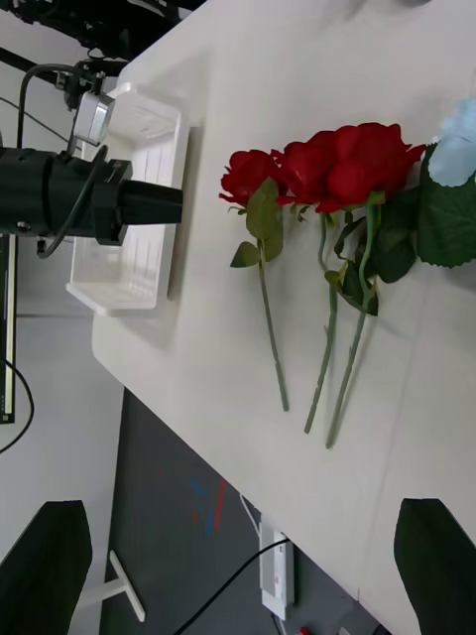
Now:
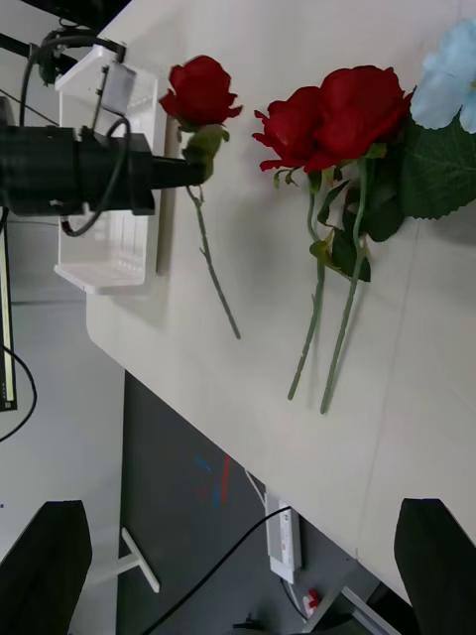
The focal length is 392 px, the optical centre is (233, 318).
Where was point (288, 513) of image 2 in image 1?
[283, 546]
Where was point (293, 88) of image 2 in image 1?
[313, 131]
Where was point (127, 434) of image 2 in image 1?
[122, 453]
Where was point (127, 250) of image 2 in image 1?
[139, 273]
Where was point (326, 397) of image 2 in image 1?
[333, 432]
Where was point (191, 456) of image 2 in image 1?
[186, 480]
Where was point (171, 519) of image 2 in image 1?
[161, 544]
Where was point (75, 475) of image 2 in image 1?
[67, 493]
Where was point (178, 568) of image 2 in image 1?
[166, 596]
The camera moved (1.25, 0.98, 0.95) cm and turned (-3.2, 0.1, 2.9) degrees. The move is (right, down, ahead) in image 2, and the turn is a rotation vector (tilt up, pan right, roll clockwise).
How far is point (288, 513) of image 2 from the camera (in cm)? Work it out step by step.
Match in image 1: (283, 546)
Lens distortion: small
With the camera's turn undone = (283, 546) rotated by (3.2, -0.1, -2.9) degrees = (291, 515)
Disparity in x = 291 - 288 = 3 px, too small to triangulate
Depth ≈ 146.5 cm
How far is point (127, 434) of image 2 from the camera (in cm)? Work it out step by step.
Match in image 1: (122, 453)
Lens distortion: small
With the camera's turn undone = (122, 453) rotated by (3.2, -0.1, -2.9) degrees = (130, 434)
Disparity in x = 130 - 127 = 3 px, too small to triangulate
Depth ≈ 285.4 cm
